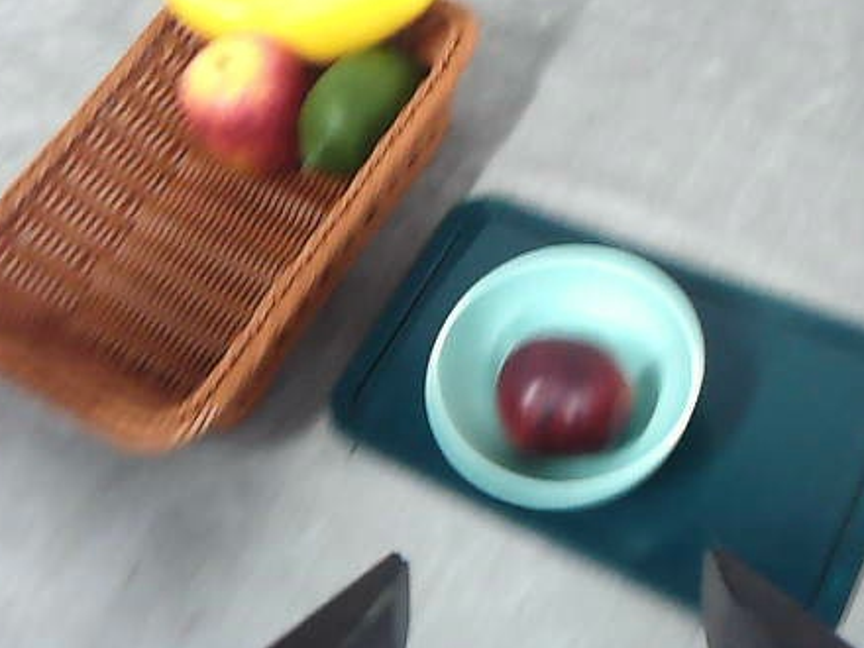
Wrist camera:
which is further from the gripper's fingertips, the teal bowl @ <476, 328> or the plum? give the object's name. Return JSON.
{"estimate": "teal bowl"}
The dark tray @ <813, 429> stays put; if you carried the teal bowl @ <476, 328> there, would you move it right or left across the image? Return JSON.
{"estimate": "right"}
